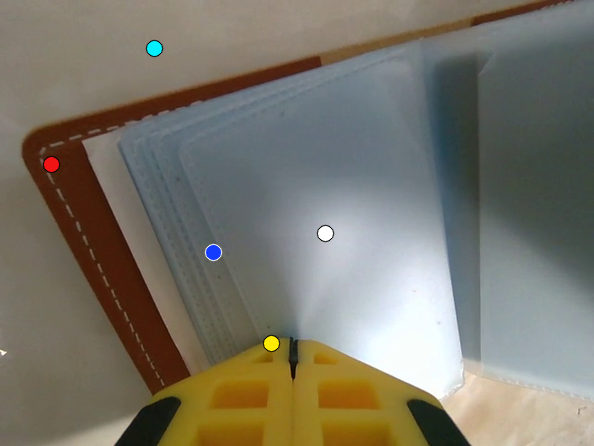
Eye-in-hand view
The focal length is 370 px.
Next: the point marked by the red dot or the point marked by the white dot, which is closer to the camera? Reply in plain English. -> I'd say the point marked by the red dot.
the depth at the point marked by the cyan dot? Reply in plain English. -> About 6.9 centimeters.
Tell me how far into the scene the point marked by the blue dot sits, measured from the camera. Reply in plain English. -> Around 7.9 centimeters.
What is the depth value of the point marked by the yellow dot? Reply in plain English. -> The point marked by the yellow dot sits about 8.7 centimeters away.
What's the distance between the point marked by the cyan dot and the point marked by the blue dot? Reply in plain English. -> roughly 4.2 centimeters
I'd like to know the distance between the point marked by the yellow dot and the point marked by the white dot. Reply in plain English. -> Straight line: 2.9 centimeters.
